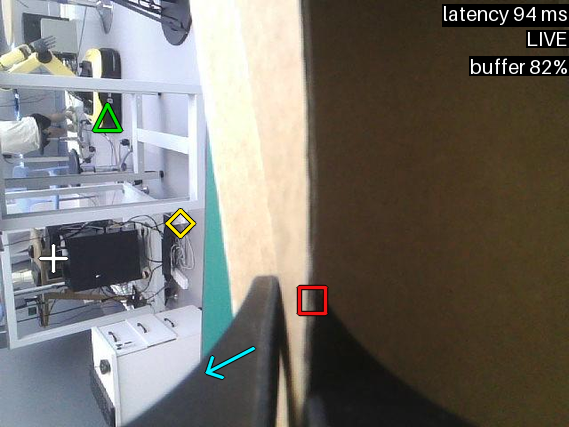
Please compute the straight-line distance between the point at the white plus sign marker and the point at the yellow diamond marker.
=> About 0.86 m.
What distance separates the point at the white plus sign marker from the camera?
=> About 2.67 m.
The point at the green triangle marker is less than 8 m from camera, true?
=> Yes.
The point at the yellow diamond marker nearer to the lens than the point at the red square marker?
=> No.
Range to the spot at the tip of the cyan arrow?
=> About 0.07 m.
